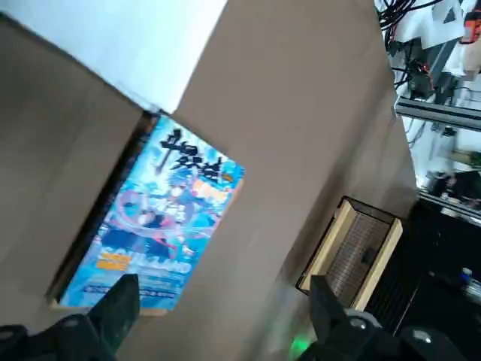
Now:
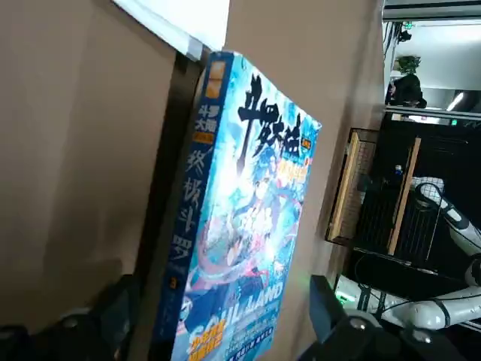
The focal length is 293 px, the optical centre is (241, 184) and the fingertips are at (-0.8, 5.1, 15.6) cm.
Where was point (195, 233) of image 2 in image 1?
[118, 193]
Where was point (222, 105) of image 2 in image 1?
[148, 137]
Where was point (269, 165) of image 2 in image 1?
[186, 179]
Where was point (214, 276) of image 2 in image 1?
[127, 224]
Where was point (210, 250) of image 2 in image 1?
[126, 207]
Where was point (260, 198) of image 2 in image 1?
[174, 196]
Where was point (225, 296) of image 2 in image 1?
[134, 242]
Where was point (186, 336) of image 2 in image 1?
[100, 247]
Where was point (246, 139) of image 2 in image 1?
[166, 158]
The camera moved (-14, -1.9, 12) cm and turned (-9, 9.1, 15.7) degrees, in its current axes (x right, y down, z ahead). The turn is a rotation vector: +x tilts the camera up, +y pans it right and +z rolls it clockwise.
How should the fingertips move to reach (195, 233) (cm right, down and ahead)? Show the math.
Match in image 1: (118, 193)
Lens distortion: small
With the camera's turn undone = (118, 193) rotated by (9, -9.1, -15.7) degrees = (61, 189)
Disparity in x = 61 − 195 = -134 px
Pixels from centre = 61 − 241 = -180 px
Depth = (focal length × move right − pixels from centre × move ahead) ÷ disparity = (293 × (-14) − (-180) × 12) ÷ (-134) = (-4102 − (-2160)) ÷ (-134) = -1942 ÷ (-134) = 14.5 cm
Right of the camera = (x − centre x) × depth ÷ focal length = (195 − 241) × 14.5 ÷ 293 = -2.3 cm
Down from the camera = (y − centre y) × depth ÷ focal length = (233 − 184) × 14.5 ÷ 293 = 2.4 cm
Offset = (right, down, depth) − fingertips = (-2.3, 2.4, 14.5) − (-0.8, 5.1, 15.6) = (-1.5, -2.7, -1.1) cm
Between the fingers? no
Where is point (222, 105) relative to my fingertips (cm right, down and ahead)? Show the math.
Match in image 1: (148, 137)
Lens distortion: small
With the camera's turn undone = (148, 137) rotated by (9, -9.1, -15.7) degrees = (73, 121)
Disparity in x = 73 − 222 = -149 px
Pixels from centre = 73 − 241 = -168 px
Depth = (focal length × move right − pixels from centre × move ahead) ÷ disparity = (293 × (-14) − (-168) × 12) ÷ (-149) = (-4102 − (-2016)) ÷ (-149) = -2086 ÷ (-149) = 14.0 cm
Right of the camera = (x − centre x) × depth ÷ focal length = (222 − 241) × 14.0 ÷ 293 = -0.9 cm
Down from the camera = (y − centre y) × depth ÷ focal length = (105 − 184) × 14.0 ÷ 293 = -3.8 cm
Offset = (right, down, depth) − fingertips = (-0.9, -3.8, 14.0) − (-0.8, 5.1, 15.6) = (-0.1, -8.9, -1.6) cm
Between the fingers? no
